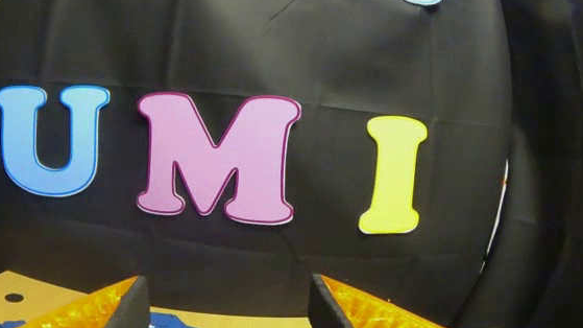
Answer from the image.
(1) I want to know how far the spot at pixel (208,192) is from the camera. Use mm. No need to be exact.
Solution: 711 millimeters
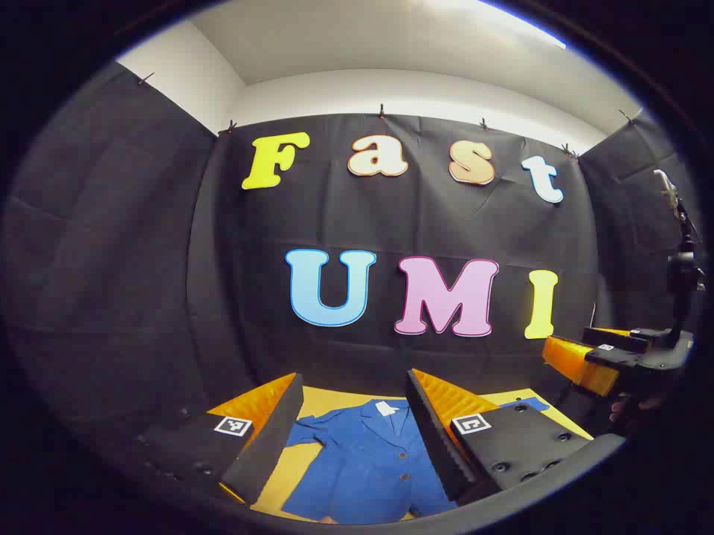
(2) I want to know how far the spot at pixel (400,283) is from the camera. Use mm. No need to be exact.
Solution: 834 millimeters
